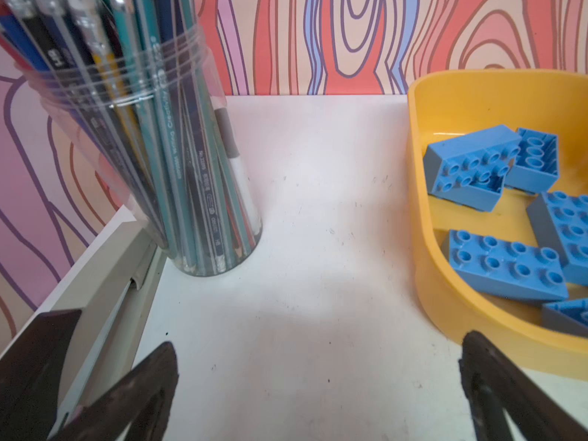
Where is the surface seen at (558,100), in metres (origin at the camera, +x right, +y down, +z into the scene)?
(0.246, -0.104, 0.225)

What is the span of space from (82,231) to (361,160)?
33.0cm

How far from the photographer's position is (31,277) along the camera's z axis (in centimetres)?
25.4

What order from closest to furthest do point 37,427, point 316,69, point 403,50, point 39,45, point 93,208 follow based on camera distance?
point 39,45, point 37,427, point 93,208, point 403,50, point 316,69

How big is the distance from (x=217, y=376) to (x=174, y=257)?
0.287 ft

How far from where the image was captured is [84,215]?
29.8cm

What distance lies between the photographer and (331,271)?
0.20m

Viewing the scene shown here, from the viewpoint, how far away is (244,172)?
196 mm

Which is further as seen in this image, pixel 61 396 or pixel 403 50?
pixel 403 50

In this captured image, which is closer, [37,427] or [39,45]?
[39,45]

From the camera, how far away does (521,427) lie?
0.204ft

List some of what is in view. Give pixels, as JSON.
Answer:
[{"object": "yellow tray", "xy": [418, 243]}]

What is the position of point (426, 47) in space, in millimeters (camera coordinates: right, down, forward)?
(188, -229, 346)

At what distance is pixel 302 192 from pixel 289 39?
262mm

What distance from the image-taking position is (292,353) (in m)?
0.17

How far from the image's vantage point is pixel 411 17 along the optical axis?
32.8 cm

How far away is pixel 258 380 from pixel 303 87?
0.40m

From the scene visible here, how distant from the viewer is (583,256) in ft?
0.51
